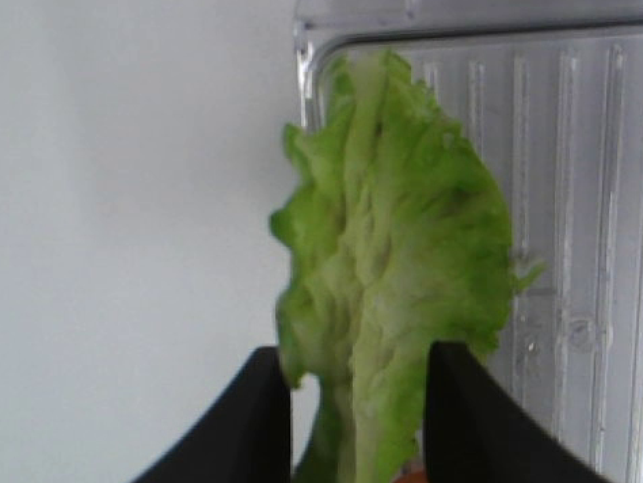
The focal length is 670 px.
Depth reading at pixel 238,167? Measure in cm. Just the number. 17.1
please estimate depth for pixel 423,342
Measure in cm. Just the number. 16.6
Can you tell how far pixel 320,46 is from the camera? Measure in cm. Just the number. 16.0
Which of the two, pixel 604,185 or pixel 265,391, is further from the camera? pixel 604,185
